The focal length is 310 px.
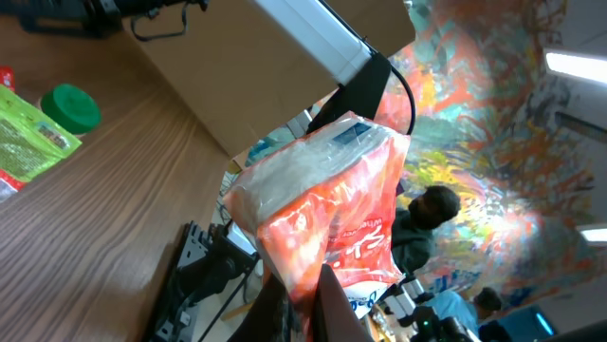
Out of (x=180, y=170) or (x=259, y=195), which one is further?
(x=180, y=170)

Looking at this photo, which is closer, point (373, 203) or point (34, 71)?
point (373, 203)

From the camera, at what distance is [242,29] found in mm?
803

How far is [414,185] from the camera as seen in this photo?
2583 mm

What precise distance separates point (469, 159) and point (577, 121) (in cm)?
70.5

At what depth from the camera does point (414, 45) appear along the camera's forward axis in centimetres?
214.1

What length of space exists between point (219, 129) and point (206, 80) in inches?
5.85

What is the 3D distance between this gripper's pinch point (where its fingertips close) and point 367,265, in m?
0.03

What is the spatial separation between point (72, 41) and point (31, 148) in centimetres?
35.6

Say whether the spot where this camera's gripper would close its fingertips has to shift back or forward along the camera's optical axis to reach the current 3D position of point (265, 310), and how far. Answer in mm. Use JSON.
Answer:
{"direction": "back", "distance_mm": 29}

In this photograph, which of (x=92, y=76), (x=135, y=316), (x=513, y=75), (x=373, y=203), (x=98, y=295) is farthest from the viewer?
(x=513, y=75)

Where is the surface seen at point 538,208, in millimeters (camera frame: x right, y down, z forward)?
(1973, 309, 2572)

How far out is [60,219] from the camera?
0.40m

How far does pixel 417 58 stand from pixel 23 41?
2183 millimetres

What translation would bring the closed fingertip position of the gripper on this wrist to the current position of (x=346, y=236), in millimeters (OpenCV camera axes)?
(15, -12, 8)

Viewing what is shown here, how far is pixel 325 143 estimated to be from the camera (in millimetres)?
102

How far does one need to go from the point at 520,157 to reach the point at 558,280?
1420mm

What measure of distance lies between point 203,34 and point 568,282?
3.72 meters

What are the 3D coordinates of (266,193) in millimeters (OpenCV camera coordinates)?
(-10, 6, 83)

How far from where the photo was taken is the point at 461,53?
213.9 centimetres

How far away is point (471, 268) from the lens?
2.90 meters

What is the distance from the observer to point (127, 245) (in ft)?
1.56

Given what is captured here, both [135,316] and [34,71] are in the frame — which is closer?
[135,316]

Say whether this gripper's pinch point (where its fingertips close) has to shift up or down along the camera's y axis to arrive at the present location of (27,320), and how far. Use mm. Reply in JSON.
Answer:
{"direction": "down", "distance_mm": 123}

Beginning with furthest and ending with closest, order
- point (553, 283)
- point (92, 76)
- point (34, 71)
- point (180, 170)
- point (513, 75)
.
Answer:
point (553, 283), point (513, 75), point (180, 170), point (92, 76), point (34, 71)

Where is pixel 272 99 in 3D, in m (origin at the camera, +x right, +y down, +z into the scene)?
(-0.092, -0.209, 0.891)

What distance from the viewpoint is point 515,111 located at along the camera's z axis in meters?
2.26
